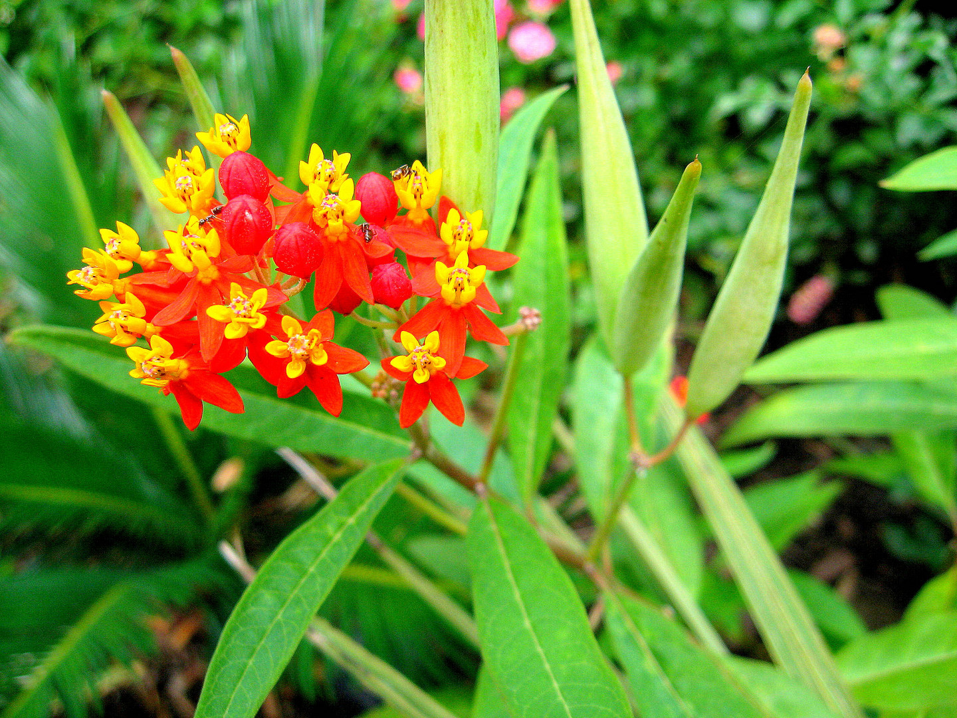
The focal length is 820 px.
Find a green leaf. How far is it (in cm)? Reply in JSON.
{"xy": [262, 409], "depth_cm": 16.7}
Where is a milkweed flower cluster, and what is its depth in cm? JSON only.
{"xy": [278, 263], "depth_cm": 13.2}
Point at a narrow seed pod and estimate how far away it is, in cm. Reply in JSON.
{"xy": [751, 280], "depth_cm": 15.0}
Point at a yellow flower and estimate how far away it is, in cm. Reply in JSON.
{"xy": [240, 312], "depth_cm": 13.0}
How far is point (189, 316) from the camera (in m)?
0.138
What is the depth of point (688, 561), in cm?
24.8
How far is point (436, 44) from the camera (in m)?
0.135
